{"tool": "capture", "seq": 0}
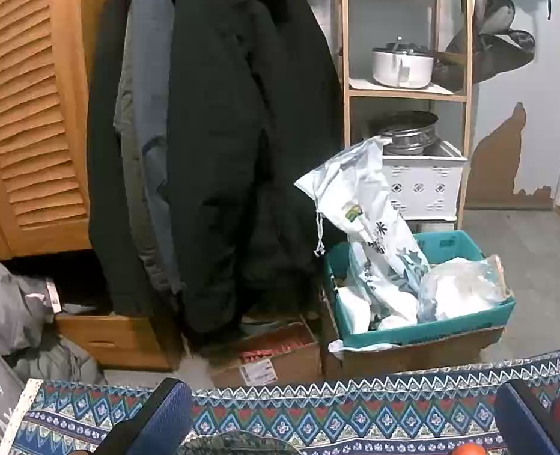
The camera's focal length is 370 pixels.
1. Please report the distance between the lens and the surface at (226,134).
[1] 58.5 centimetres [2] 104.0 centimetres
1
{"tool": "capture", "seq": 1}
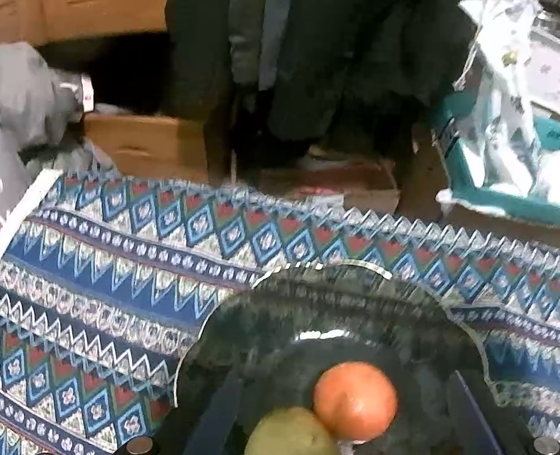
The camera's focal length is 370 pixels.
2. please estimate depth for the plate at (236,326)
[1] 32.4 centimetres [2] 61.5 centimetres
1
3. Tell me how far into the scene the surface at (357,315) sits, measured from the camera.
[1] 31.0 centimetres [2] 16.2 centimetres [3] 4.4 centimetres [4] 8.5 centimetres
1
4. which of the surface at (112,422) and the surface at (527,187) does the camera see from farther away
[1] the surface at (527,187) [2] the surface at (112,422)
1
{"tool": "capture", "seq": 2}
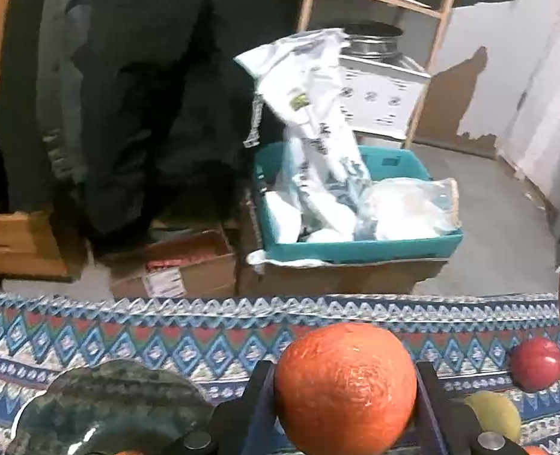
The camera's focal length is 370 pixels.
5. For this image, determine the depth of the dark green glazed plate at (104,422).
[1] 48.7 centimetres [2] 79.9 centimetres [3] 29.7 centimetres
3
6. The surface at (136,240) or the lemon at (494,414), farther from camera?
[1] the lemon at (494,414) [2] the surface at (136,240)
2
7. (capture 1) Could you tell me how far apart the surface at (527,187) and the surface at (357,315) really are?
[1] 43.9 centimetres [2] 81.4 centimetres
1
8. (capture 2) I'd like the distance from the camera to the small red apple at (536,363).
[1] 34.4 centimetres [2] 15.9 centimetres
1
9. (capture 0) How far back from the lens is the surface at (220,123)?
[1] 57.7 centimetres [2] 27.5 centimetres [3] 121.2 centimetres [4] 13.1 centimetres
1
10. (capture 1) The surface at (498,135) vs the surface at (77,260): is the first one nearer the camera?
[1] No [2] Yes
1
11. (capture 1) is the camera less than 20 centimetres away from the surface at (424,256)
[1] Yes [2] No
2
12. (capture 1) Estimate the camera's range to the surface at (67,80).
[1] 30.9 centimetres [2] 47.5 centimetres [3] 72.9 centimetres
3
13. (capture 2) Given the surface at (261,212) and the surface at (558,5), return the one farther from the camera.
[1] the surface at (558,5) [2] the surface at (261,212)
1
